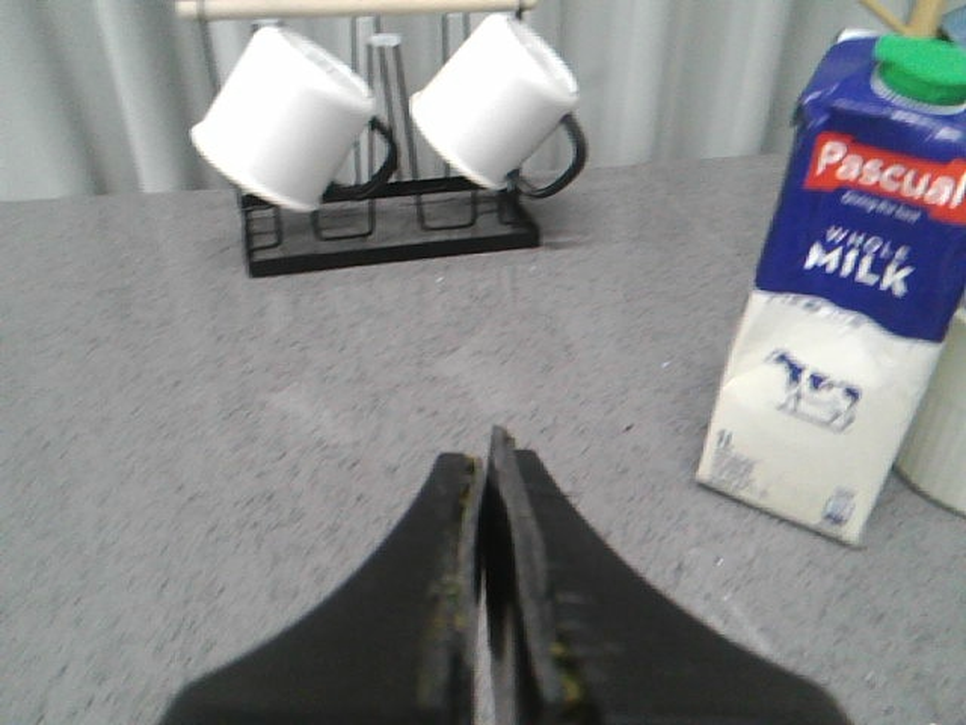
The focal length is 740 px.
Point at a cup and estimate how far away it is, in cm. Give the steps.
Position in the image: (290, 112)
Endpoints: (226, 82), (383, 183)
Span in pixels = sqrt((383 - 226)^2 + (183 - 82)^2) = 187 px
Physical span: about 12.1 cm
Distance = focal length * physical span / span in pixels = 740 * 12.1 / 187 = 47.9 cm
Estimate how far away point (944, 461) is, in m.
0.34
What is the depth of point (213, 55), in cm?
61.3
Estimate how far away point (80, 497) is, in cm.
35.4
